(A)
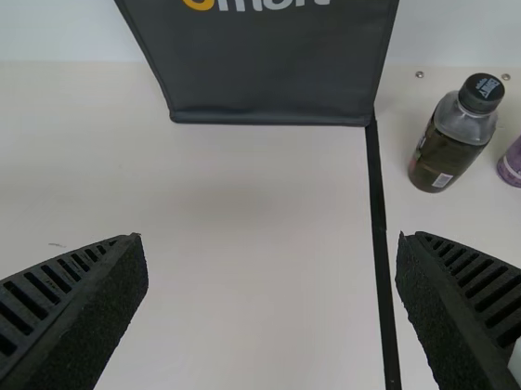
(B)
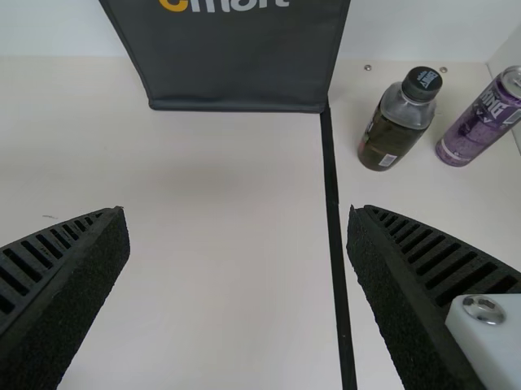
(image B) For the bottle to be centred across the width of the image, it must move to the left.
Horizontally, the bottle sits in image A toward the right.
